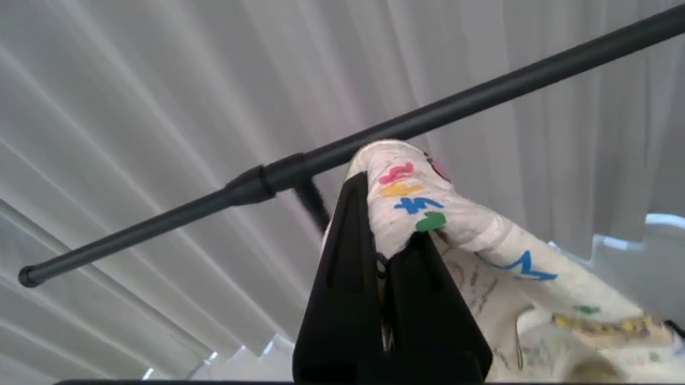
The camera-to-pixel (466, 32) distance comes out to 82.8cm.
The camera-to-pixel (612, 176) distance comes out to 111.8cm.
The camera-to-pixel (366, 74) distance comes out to 87.4cm.
